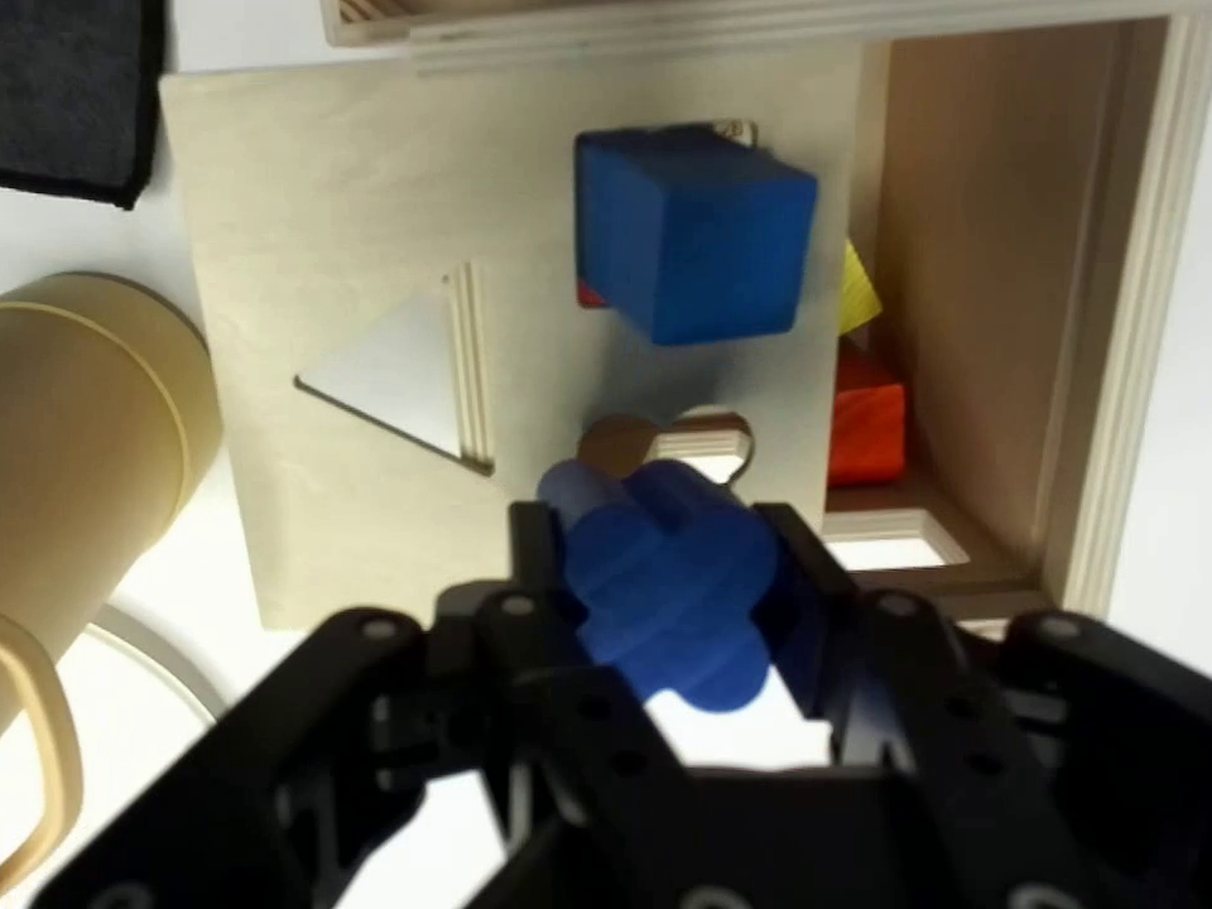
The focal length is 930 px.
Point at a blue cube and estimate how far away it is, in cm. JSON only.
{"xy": [692, 203], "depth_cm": 14.9}
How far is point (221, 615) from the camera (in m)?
0.382
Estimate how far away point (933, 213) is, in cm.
25.9
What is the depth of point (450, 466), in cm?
20.2
